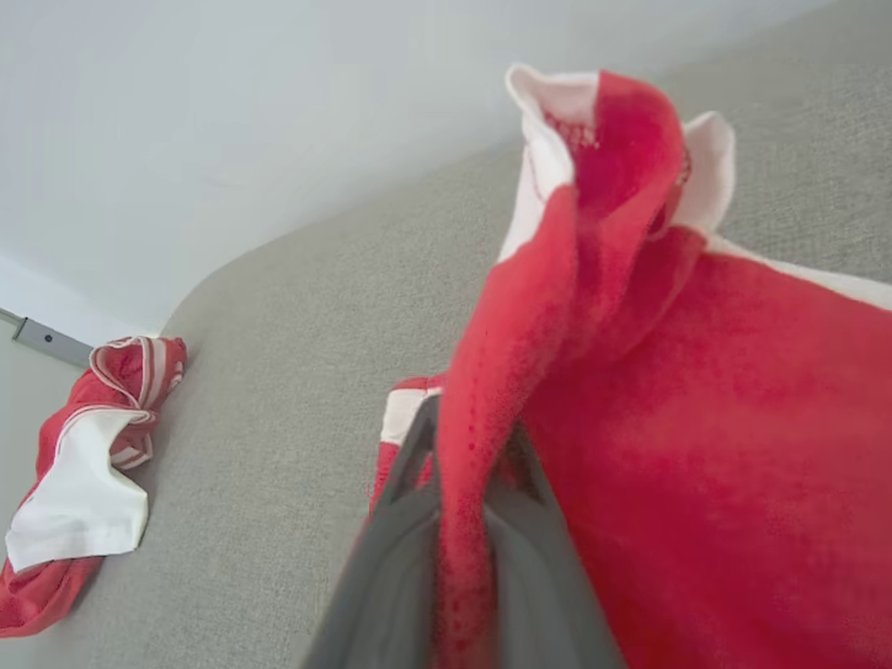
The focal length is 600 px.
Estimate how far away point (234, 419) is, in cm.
43.8
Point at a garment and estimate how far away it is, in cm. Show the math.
Pixel: (79, 519)
Edges: (44, 627), (138, 337)
Apparent size = sqrt((138 - 44)**2 + (627 - 337)**2) = 305 px
True size ~ 23.0 cm
Depth = focal length * true size / apparent size = 600 * 23.0 / 305 = 45.2 cm
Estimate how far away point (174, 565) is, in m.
0.392
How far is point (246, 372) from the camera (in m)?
0.467
